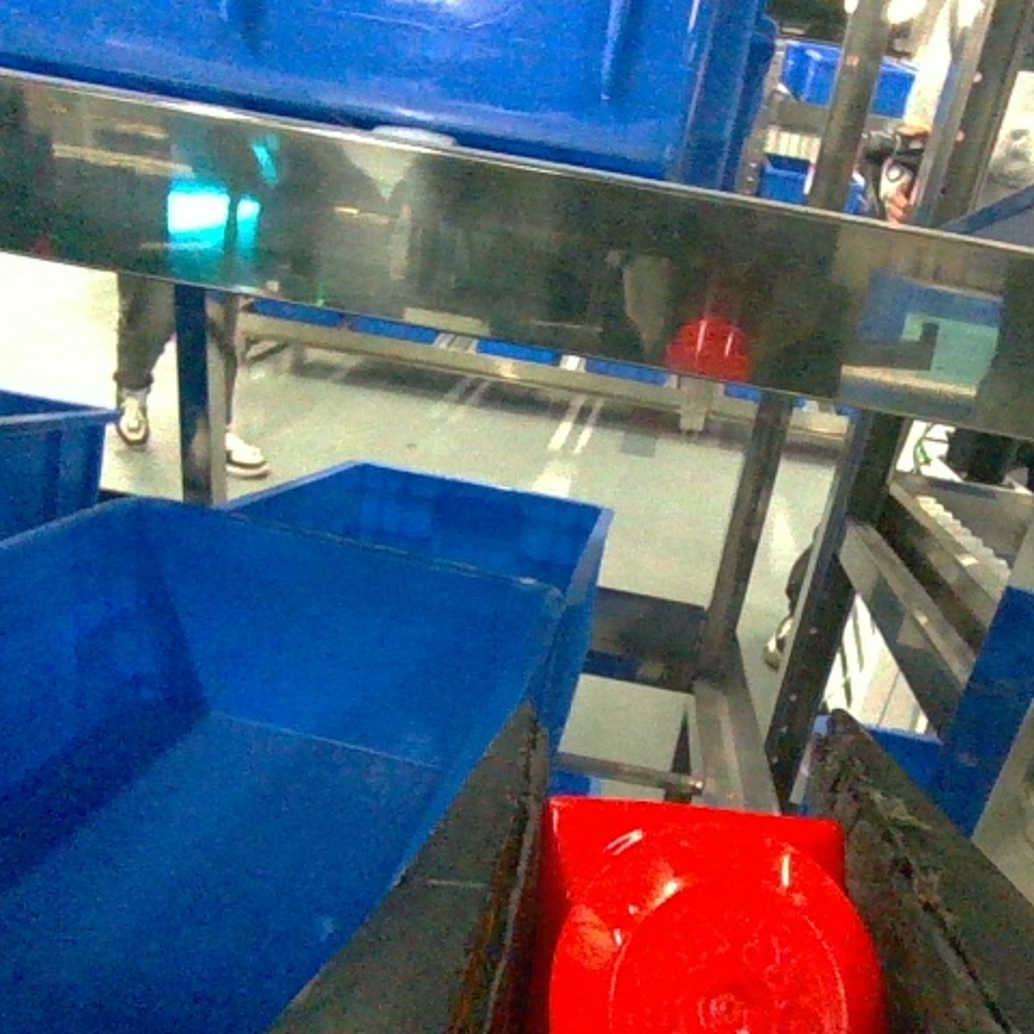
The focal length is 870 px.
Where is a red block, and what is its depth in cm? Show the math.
Pixel: (688, 920)
Opposite edges: (539, 915), (856, 915)
Apparent size = 856 - 539 = 317 px
Actual size ≈ 2.7 cm
Distance = focal length × actual size / apparent size = 870 × 2.7 / 317 = 7.4 cm
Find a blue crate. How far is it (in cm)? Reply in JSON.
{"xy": [33, 472], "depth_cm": 100.8}
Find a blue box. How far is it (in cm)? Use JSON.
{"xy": [546, 539], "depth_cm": 109.5}
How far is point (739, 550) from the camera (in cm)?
103.8
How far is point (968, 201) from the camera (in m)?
0.838
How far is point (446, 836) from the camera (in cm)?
7.4
